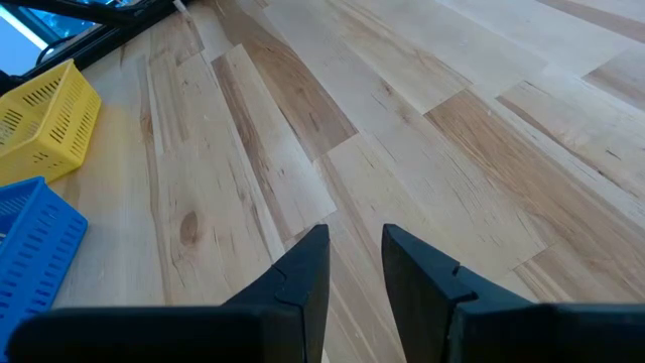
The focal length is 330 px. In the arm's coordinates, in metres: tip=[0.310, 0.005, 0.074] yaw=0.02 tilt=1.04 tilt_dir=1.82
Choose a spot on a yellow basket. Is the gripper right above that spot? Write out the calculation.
Yellow basket: pixel (50, 107)
Going straight down, the gripper lands at: (408, 307)
Gap right in the picture ≈ -0.338 m
Gap up in the picture ≈ 0.224 m
Picture right, in the arm's axes = (cos(yaw), sin(yaw)) = (cos(0.02), sin(0.02)) = (1.000, 0.020)
Picture up, in the arm's axes = (-sin(yaw), cos(yaw)) = (-0.020, 1.000)
Move = gap right × picture right + gap up × picture up = -0.338 × (1.000, 0.020) + 0.224 × (-0.020, 1.000) = (-0.342, 0.217) m
Target = tip + move = (0.310, 0.005) + (-0.342, 0.217) = (-0.032, 0.222) m
Distance to move = √((-0.342)² + 0.217²) = 0.405 m
Lined up (within 0.02 m)? 0.405 ≥ 0.02, so no
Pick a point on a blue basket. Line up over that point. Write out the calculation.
Blue basket: pixel (43, 227)
Going straight down, the gripper lands at: (408, 307)
Gap right in the picture ≈ -0.275 m
Gap up in the picture ≈ 0.078 m
Picture right, in the arm's axes = (cos(yaw), sin(yaw)) = (cos(0.02), sin(0.02)) = (1.000, 0.020)
Picture up, in the arm's axes = (-sin(yaw), cos(yaw)) = (-0.020, 1.000)
Move = gap right × picture right + gap up × picture up = -0.275 × (1.000, 0.020) + 0.078 × (-0.020, 1.000) = (-0.277, 0.072) m
Target = tip + move = (0.310, 0.005) + (-0.277, 0.072) = (0.033, 0.077) m
Distance to move = √((-0.277)² + 0.072²) = 0.286 m
Already lined up (within 0.02 m)? 0.286 ≥ 0.02, so no
